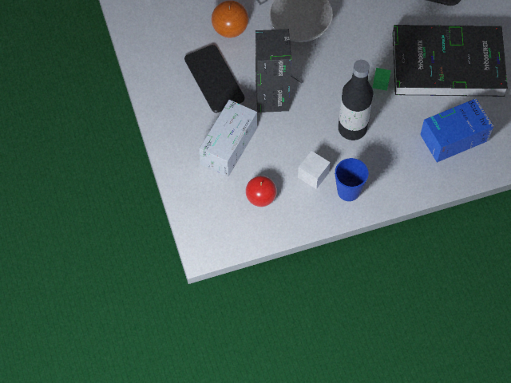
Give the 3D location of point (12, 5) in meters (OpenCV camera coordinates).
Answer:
(-0.715, -0.548, 3.451)

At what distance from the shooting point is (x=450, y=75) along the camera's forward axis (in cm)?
242.5

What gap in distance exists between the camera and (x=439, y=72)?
2.429m

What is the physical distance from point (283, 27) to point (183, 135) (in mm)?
334

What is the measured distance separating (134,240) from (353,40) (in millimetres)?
925

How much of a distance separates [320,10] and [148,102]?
1.386 feet

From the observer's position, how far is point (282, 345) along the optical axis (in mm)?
2979

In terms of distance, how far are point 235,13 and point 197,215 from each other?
0.444 metres

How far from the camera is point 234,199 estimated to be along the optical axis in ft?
7.651

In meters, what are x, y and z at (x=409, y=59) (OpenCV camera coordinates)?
(0.321, -0.275, 2.443)

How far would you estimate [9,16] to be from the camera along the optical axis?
343.3 cm

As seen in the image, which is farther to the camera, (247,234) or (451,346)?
(451,346)

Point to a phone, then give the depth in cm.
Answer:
(214, 77), 244.9 cm

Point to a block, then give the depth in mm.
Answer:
(381, 79), 2420 mm

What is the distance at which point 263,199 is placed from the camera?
89.83 inches

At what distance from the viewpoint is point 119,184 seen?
318.5cm

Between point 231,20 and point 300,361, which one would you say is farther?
point 300,361

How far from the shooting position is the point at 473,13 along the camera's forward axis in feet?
8.304
